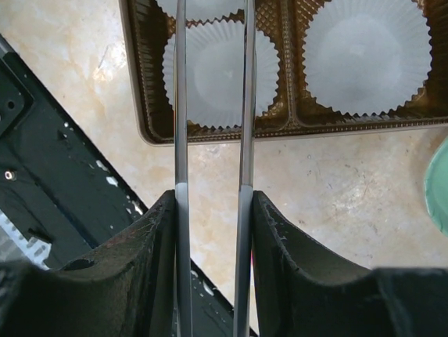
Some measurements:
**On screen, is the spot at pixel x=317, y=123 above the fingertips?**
Yes.

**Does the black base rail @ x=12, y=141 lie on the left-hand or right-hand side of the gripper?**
Looks like left.

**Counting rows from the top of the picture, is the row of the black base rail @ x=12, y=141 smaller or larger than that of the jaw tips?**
The row number is smaller for the black base rail @ x=12, y=141.

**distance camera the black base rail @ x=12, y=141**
The black base rail @ x=12, y=141 sits about 30.7 centimeters away.

